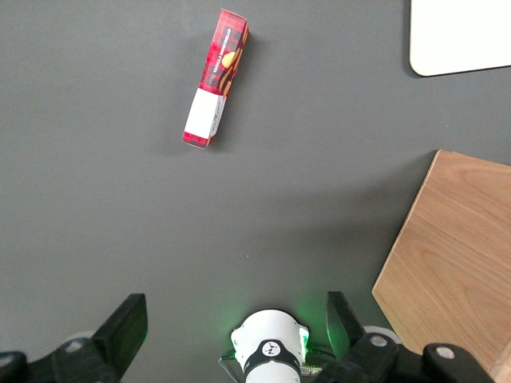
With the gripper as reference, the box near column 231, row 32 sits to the left.
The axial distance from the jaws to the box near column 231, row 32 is 35.5 cm.
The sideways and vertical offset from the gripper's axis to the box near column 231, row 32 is 2.5 cm left and 24.8 cm up.
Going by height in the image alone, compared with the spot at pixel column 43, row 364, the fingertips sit higher.
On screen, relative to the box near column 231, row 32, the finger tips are lower.
